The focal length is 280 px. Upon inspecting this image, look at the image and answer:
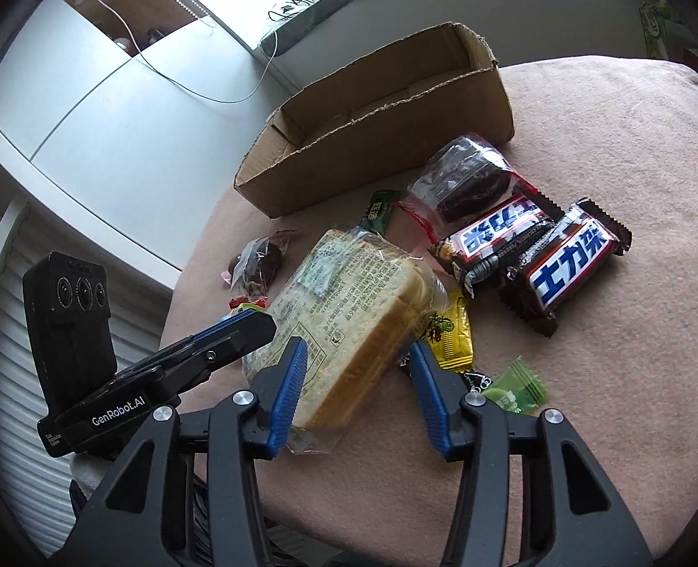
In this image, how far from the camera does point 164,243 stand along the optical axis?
0.415 metres

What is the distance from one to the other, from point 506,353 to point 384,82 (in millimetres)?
314

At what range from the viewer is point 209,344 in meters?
0.125

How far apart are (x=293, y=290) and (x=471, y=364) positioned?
0.106 meters

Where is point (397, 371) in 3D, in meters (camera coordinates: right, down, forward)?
(0.025, 0.046, 0.138)

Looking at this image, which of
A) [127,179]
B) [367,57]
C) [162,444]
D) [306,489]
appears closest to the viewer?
[162,444]

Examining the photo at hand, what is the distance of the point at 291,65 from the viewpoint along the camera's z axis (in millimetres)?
594

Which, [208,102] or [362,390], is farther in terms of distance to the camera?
[208,102]

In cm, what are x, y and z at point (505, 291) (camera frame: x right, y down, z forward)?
(7.2, 0.4, 11.3)

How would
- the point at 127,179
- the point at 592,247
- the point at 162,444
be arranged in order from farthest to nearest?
the point at 127,179, the point at 592,247, the point at 162,444

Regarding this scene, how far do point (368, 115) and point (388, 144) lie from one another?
0.097 ft

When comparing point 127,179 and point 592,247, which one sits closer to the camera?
point 592,247

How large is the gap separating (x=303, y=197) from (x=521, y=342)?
215mm

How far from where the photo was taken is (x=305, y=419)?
0.369 feet

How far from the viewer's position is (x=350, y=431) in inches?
5.36

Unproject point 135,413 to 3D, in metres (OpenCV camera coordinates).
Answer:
(-0.088, 0.054, 0.079)

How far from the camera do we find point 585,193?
0.112 m

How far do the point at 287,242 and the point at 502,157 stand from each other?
0.644 feet

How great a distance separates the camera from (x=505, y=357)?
4.30 inches

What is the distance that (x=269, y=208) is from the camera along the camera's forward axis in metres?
0.271

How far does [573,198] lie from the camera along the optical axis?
0.382ft

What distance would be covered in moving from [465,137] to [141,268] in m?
0.485
